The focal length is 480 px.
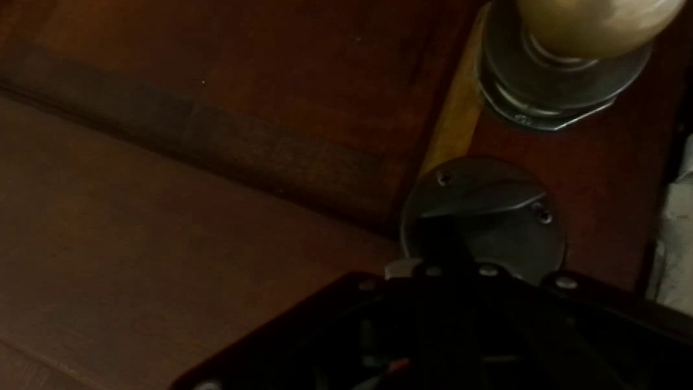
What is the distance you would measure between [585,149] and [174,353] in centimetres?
18.5

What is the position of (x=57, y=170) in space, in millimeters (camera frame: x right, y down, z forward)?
(-135, -11, 224)

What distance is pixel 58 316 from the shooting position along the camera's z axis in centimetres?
20.2

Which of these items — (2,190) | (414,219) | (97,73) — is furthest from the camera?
(97,73)

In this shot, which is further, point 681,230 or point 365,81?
point 365,81

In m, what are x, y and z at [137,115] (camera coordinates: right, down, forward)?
(-0.107, -0.041, 0.244)

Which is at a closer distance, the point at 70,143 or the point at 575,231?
the point at 575,231

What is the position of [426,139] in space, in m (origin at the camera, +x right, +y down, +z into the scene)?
(0.037, -0.026, 0.219)

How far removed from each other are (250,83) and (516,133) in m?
0.131

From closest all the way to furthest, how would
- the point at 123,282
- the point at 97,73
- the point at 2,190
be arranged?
the point at 123,282, the point at 2,190, the point at 97,73

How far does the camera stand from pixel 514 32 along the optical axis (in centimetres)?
18.6

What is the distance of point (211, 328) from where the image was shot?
191 millimetres

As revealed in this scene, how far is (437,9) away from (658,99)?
109 millimetres

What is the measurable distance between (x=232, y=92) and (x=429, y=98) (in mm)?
99

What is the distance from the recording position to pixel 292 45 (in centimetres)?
24.5

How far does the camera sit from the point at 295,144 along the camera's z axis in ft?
0.746

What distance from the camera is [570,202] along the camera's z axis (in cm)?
18.8

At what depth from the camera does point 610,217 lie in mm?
184

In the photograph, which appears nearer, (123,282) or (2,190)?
(123,282)

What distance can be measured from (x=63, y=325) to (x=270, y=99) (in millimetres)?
135

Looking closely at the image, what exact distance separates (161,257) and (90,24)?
15.1cm

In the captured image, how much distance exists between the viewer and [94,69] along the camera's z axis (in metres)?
0.257

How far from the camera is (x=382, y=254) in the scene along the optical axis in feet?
0.626
